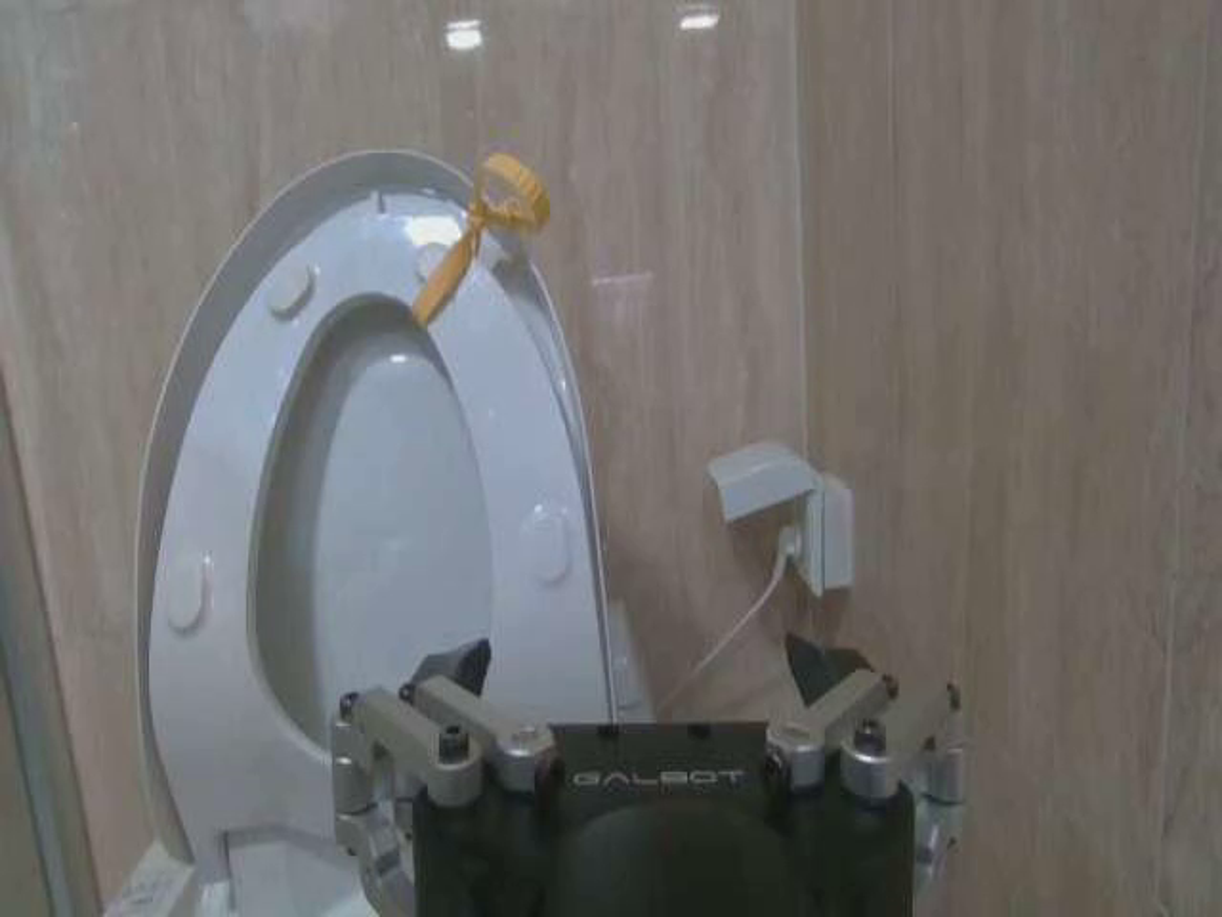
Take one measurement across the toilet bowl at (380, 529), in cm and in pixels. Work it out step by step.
Actual size: about 39.6 cm
Edges: (137, 575), (591, 490)
Size in pixels = sqrt((591 - 137)^2 + (575 - 490)^2) = 462 px
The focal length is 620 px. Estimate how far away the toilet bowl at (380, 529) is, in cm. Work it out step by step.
Distance = focal length * actual size / size in pixels = 620 * 39.6 / 462 = 53.1 cm
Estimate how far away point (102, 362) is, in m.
0.79
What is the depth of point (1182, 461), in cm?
29.5
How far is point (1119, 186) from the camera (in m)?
0.32
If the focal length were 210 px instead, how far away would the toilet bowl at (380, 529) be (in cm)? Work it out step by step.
Distance = focal length * actual size / size in pixels = 210 * 39.6 / 462 = 18.0 cm
